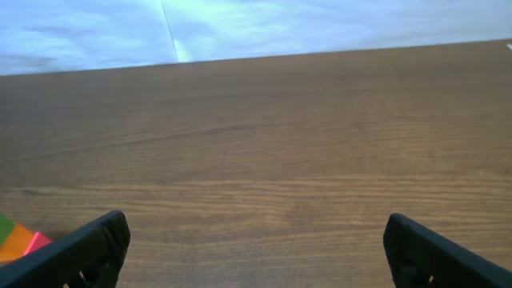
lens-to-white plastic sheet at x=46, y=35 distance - 0.628 m
